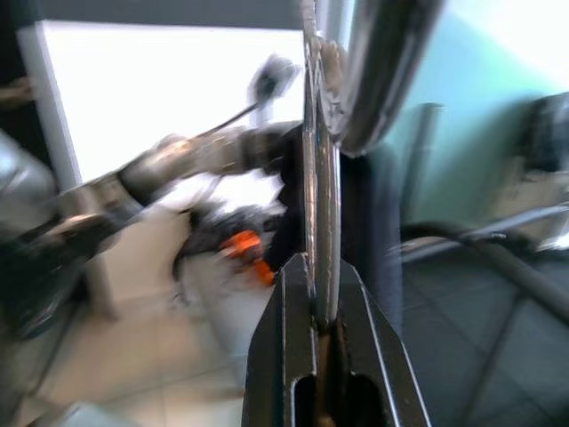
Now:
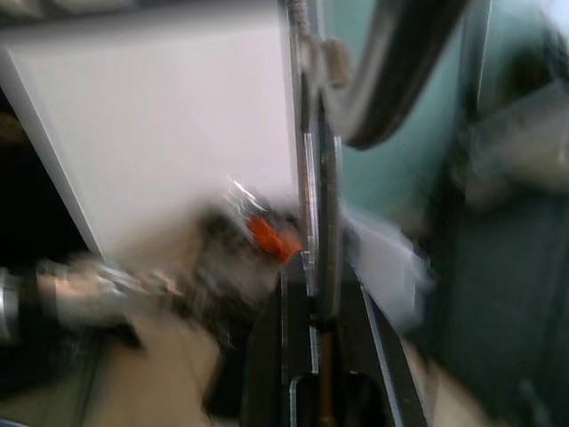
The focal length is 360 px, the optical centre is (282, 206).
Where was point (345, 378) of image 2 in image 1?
on the gripper
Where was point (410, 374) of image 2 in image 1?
on the gripper
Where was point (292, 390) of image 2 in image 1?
on the gripper
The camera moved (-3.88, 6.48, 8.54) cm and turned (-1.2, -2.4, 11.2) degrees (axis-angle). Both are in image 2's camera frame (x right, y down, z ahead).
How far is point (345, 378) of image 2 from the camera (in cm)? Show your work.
In image 1: it moves with the camera, so can't triangulate
Depth ≈ 6.5 cm
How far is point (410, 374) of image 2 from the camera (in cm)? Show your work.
In image 1: it moves with the camera, so can't triangulate
Depth ≈ 6.4 cm
